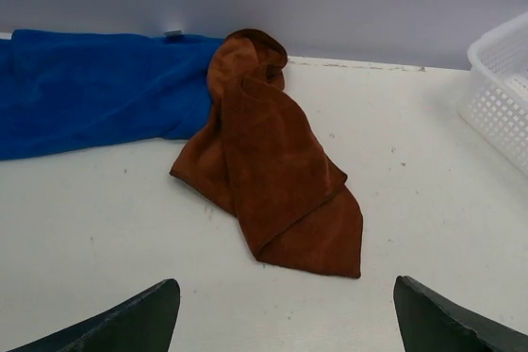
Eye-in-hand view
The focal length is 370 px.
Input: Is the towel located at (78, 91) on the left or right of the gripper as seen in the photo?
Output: Left
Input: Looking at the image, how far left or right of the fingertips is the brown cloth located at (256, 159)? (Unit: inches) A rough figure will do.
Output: Left 2 in
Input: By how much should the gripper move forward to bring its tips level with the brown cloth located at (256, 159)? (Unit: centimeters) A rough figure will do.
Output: 26 cm
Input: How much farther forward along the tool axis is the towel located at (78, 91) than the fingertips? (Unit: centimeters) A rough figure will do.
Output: 33 cm
